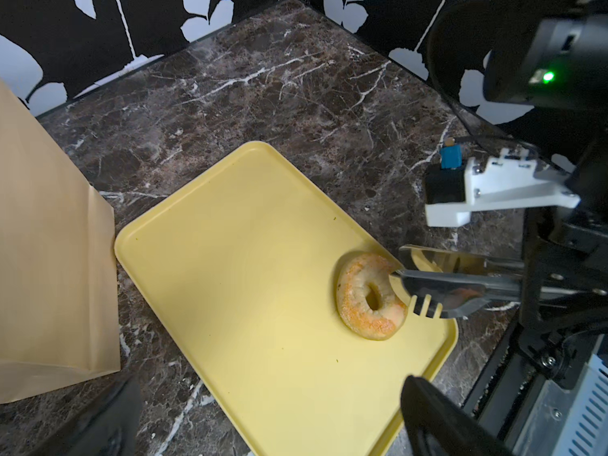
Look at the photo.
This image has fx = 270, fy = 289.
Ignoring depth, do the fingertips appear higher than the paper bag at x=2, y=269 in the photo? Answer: no
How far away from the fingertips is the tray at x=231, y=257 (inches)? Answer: 11
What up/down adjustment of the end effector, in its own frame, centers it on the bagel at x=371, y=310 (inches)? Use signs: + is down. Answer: 5
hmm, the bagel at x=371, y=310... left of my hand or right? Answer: right
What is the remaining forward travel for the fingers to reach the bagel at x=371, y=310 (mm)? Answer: 197
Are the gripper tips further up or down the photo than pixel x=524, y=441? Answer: up
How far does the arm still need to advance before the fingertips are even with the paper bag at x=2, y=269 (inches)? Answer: 4
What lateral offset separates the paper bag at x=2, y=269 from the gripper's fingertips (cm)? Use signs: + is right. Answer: -18
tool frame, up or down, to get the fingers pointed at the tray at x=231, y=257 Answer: down
